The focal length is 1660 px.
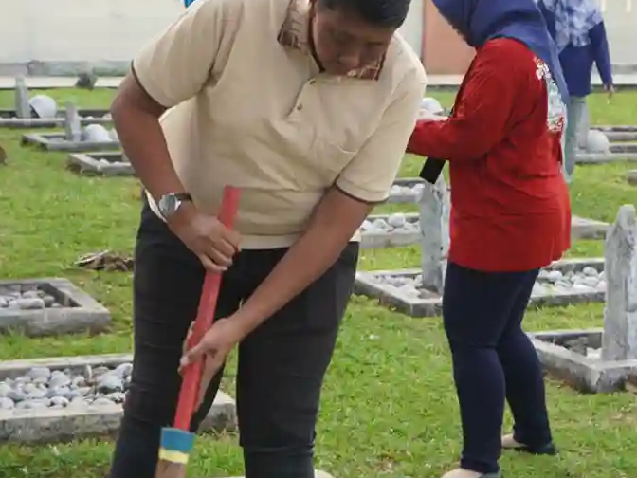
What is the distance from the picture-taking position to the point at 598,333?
7.12 metres

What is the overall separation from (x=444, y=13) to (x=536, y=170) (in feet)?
1.80

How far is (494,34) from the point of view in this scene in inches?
193

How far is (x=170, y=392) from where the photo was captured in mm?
3507

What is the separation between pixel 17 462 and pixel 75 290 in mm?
2451

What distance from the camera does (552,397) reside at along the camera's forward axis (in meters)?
6.26

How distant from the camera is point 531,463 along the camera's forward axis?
5.37m

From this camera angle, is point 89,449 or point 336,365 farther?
point 336,365

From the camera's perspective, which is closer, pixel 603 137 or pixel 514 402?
pixel 514 402

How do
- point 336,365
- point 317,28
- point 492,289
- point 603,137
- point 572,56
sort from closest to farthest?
point 317,28
point 492,289
point 336,365
point 572,56
point 603,137

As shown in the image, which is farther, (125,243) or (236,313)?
(125,243)

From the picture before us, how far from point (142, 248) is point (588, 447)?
252 centimetres

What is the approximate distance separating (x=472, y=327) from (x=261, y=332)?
1665 mm

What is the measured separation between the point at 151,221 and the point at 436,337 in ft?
12.6

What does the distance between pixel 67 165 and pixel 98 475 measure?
802cm

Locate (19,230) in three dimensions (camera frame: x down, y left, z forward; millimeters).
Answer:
(-48, 1763, 9880)

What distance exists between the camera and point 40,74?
73.4 feet

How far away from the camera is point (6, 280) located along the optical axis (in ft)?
26.2

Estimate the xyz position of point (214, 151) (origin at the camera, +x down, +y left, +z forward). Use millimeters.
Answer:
(-178, 211, 3387)

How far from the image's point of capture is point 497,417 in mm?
5115

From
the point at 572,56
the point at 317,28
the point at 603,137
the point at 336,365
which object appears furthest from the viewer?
the point at 603,137

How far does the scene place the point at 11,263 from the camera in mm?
8803

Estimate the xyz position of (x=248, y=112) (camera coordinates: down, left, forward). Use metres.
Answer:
(-0.25, 0.14, 3.29)
